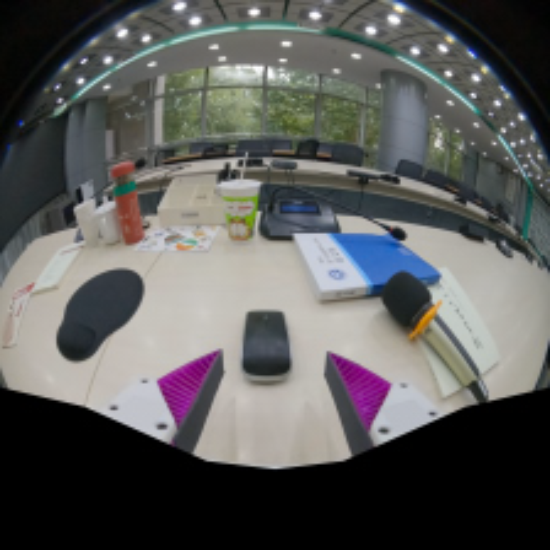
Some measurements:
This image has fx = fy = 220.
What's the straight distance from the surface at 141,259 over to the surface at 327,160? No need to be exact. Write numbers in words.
Three hundred forty-three centimetres.
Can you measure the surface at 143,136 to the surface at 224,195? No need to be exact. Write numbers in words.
Five hundred forty-one centimetres.
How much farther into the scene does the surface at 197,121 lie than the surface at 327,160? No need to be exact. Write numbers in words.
Seventy-seven centimetres.
